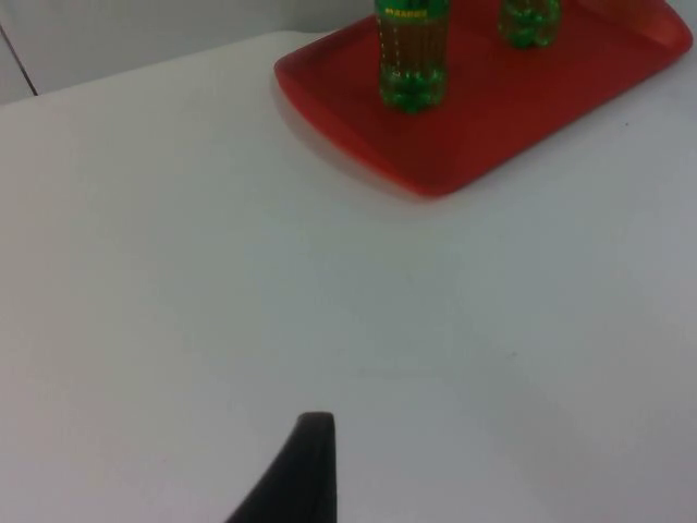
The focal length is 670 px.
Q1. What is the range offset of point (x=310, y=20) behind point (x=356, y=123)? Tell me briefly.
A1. Estimated 13.9 cm.

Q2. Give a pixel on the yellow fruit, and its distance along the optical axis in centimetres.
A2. I'd need a view that shows the yellow fruit, and this one doesn't.

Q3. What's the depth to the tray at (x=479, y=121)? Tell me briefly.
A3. Somewhere near 61.8 cm.

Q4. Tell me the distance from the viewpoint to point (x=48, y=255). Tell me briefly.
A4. The depth is 55.1 cm.

